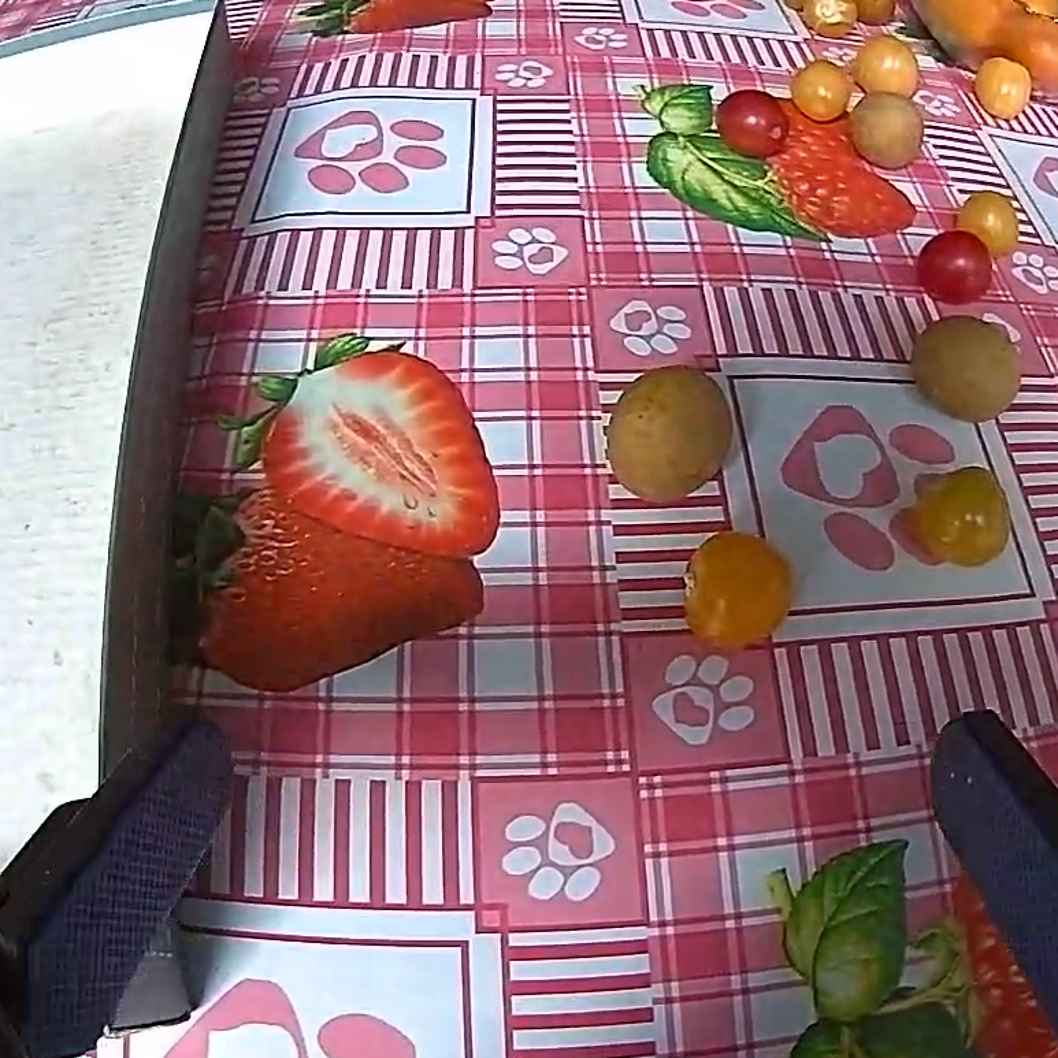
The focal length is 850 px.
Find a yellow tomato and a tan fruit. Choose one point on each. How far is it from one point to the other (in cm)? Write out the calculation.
Yellow tomato: pixel (739, 587), depth ≈ 15.2 cm
Tan fruit: pixel (671, 433), depth ≈ 16.7 cm
Gap in the image plane ≈ 3.1 cm
Depth gap = 16.7 - 15.2 = 1.5 cm
Distance = √(gap in the image plane² + depth gap²) = √(3.1² + 1.5²) = 3.4 cm
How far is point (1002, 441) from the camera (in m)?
0.196
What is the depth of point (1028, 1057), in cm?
11.5
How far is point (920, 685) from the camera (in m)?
0.159
